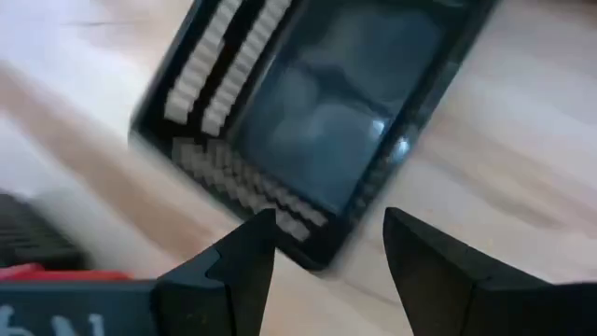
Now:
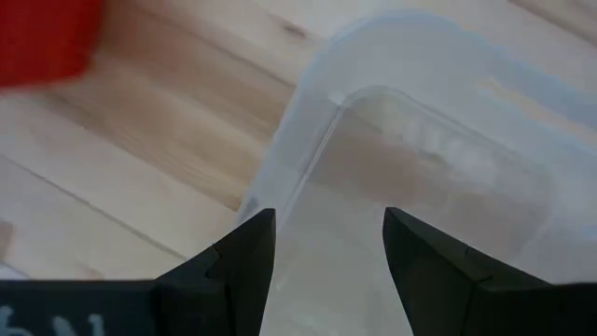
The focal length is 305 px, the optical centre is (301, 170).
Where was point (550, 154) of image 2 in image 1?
out of view
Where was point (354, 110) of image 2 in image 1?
out of view
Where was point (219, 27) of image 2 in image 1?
out of view
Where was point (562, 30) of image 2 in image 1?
out of view
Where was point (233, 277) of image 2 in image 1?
on the gripper
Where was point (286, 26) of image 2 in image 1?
out of view
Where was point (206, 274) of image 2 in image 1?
on the gripper
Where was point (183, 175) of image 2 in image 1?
out of view
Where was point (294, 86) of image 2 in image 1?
out of view
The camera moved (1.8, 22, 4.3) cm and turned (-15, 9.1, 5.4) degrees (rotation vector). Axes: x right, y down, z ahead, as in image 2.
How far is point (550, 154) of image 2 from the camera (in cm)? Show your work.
Same point in image 1: out of view, so can't triangulate
Depth ≈ 14.7 cm
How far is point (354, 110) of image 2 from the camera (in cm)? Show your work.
Same point in image 1: out of view, so can't triangulate
Depth ≈ 15.6 cm
